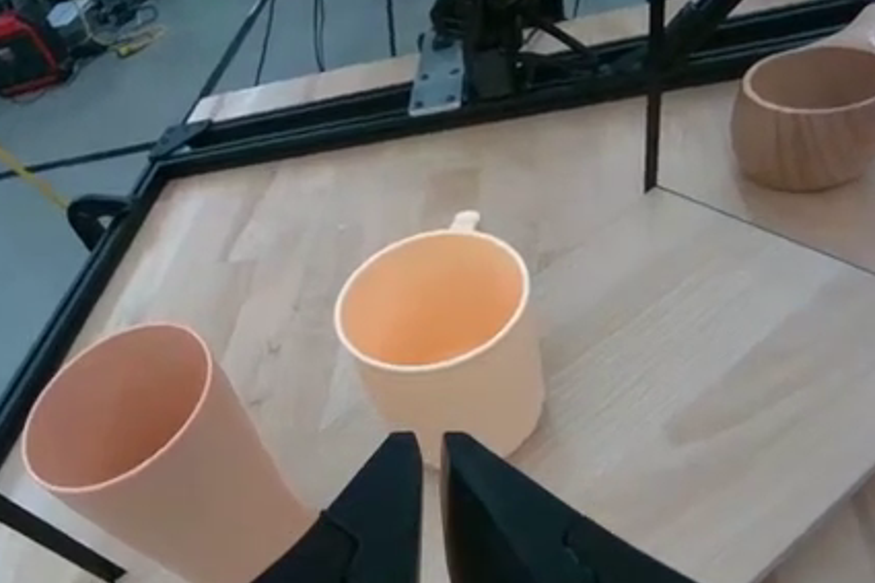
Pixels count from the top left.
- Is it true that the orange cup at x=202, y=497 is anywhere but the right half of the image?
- yes
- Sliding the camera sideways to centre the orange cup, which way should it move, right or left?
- left
